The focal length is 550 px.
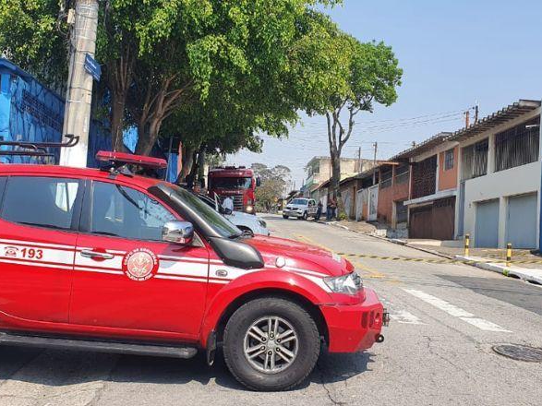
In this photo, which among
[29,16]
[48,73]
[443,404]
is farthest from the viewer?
[48,73]

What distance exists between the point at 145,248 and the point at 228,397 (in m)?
1.34

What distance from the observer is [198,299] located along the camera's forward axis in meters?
4.34

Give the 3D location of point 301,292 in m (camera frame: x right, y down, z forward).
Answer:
(0.24, 0.71, 4.33)

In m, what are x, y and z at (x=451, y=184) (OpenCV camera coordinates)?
(9.50, -0.99, 28.69)

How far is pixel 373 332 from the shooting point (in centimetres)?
454

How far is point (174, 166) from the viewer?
1642 inches

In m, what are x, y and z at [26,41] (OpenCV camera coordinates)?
(-5.79, -3.81, 13.00)

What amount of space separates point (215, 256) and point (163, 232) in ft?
1.53

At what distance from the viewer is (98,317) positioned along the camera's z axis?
4375 mm

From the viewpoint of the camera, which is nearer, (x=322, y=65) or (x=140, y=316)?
(x=140, y=316)

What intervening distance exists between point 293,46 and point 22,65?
23.3 feet

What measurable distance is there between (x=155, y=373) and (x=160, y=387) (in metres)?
0.36

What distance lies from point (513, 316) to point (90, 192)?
21.4 feet

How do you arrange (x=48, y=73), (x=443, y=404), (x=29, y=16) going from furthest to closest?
(x=48, y=73), (x=29, y=16), (x=443, y=404)

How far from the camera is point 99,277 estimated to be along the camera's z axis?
4.36 m

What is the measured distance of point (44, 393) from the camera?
4.28 m

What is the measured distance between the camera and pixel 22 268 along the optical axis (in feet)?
14.4

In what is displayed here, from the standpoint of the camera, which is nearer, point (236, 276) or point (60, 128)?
point (236, 276)

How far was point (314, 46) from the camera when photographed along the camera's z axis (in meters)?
14.8

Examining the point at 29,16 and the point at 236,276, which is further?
the point at 29,16

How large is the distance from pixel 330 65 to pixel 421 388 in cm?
1210

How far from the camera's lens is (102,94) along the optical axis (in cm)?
1806
